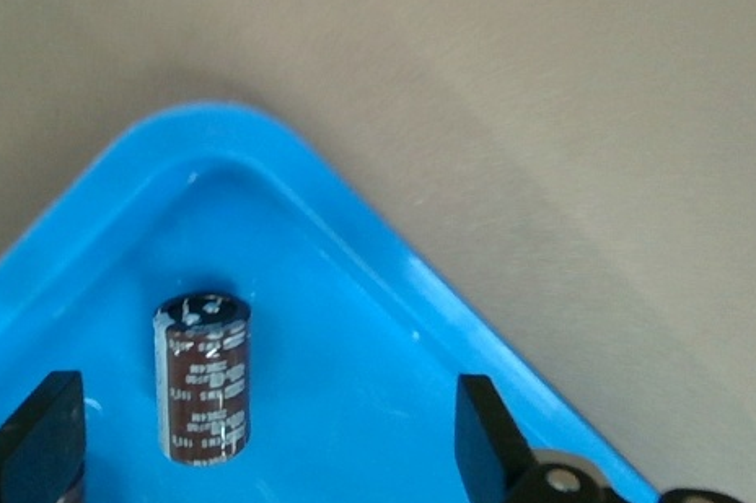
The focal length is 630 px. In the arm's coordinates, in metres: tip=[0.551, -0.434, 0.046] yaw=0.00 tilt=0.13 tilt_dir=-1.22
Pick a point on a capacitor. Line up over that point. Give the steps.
Capacitor: pixel (201, 329)
Spot straight below the gripper: (272, 327)
Offset right in the image ≈ -0.019 m
Offset up in the image ≈ 0.014 m
Image right, in the arm's axes = (cos(yaw), sin(yaw)) = (cos(0.00), sin(0.00)) = (1.000, 0.000)
Image up, in the arm's axes = (-sin(yaw), cos(yaw)) = (0.000, 1.000)
Move = offset right × image right + offset up × image up = -0.019 × (1.000, 0.000) + 0.014 × (0.000, 1.000) = (-0.019, 0.014) m
Goal = tip + move = (0.551, -0.434) + (-0.019, 0.014) = (0.532, -0.420) m
Length of the move = √((-0.019)² + 0.014²) = 0.024 m
Lined up already (within 0.02 m)? 0.024 ≥ 0.02, so no
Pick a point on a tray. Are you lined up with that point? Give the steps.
Tray: pixel (209, 196)
Spot straight below the gripper: (272, 327)
Offset right in the image ≈ -0.018 m
Offset up in the image ≈ 0.046 m
Image right, in the arm's axes = (cos(yaw), sin(yaw)) = (cos(0.00), sin(0.00)) = (1.000, 0.000)
Image up, in the arm's axes = (-sin(yaw), cos(yaw)) = (0.000, 1.000)
Move = offset right × image right + offset up × image up = -0.018 × (1.000, 0.000) + 0.046 × (0.000, 1.000) = (-0.018, 0.046) m
Goal = tip + move = (0.551, -0.434) + (-0.018, 0.046) = (0.533, -0.388) m
Length of the move = √((-0.018)² + 0.046²) = 0.049 m
Lined up (within 0.02 m)? 0.049 ≥ 0.02, so no
